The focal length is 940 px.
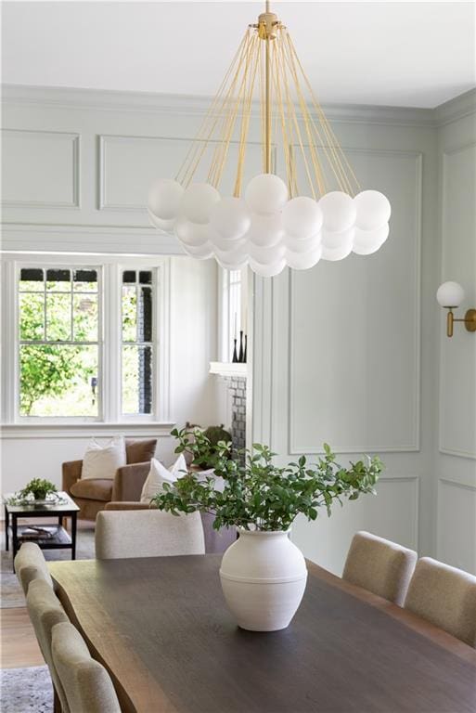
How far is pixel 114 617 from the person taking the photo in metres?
2.76

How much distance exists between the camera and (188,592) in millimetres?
3072

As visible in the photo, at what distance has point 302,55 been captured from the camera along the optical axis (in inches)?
175

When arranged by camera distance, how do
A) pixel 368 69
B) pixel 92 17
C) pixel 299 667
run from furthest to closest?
1. pixel 368 69
2. pixel 92 17
3. pixel 299 667

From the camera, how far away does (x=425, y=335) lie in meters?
5.68

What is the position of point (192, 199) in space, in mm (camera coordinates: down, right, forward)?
(-493, -143, 2941)

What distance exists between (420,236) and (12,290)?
501 centimetres

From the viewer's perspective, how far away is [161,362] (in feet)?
31.9

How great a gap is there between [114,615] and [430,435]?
3.27 metres

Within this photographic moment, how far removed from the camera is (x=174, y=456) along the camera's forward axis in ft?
31.4

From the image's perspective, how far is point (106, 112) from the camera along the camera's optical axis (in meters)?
5.22

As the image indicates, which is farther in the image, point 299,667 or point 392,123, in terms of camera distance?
point 392,123

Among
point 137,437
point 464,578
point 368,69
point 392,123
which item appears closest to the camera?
point 464,578

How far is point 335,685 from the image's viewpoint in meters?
2.19

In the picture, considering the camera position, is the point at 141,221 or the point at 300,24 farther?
the point at 141,221

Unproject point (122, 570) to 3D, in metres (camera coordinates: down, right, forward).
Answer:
(0.78, -0.42, 3.40)

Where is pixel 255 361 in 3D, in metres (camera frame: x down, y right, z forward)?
(0.03, 0.10, 5.42)

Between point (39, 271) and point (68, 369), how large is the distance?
1033mm

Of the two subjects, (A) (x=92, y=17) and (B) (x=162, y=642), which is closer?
(B) (x=162, y=642)

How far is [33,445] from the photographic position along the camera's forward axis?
9.35m

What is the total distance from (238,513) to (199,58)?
8.91 feet

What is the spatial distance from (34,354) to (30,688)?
559 cm

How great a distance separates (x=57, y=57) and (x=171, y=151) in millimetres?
981
